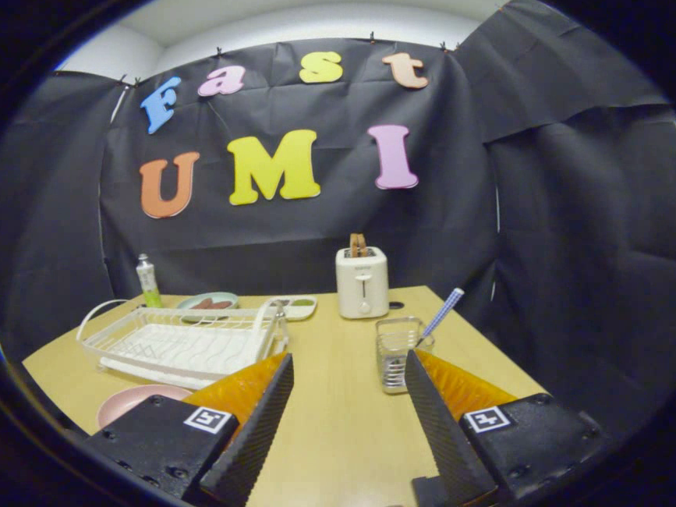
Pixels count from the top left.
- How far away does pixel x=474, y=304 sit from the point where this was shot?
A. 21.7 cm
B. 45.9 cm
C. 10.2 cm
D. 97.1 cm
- D.
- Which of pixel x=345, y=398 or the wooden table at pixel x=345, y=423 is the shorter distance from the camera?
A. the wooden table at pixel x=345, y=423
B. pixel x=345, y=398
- A.
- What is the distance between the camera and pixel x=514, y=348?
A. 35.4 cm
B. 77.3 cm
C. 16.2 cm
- B.
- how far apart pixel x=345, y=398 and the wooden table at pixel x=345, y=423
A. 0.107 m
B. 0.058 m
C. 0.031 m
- B.
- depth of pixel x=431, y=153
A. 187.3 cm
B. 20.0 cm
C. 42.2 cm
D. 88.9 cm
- D.
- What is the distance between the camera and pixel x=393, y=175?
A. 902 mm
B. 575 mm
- A.
